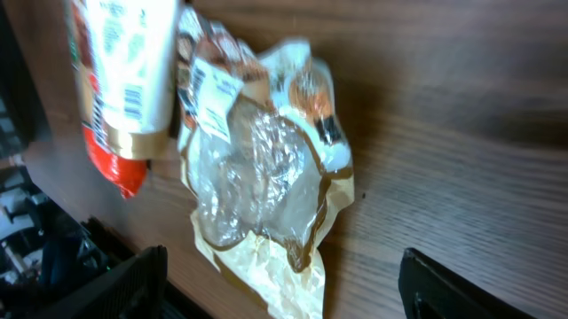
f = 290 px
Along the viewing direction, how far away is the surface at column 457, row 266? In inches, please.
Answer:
5.5 in
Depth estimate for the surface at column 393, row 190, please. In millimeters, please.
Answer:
148 mm
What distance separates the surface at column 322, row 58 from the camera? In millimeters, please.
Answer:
147 mm
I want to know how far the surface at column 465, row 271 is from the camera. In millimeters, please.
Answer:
139 mm
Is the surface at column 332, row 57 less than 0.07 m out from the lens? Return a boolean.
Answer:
false
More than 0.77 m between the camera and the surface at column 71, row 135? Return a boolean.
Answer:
false
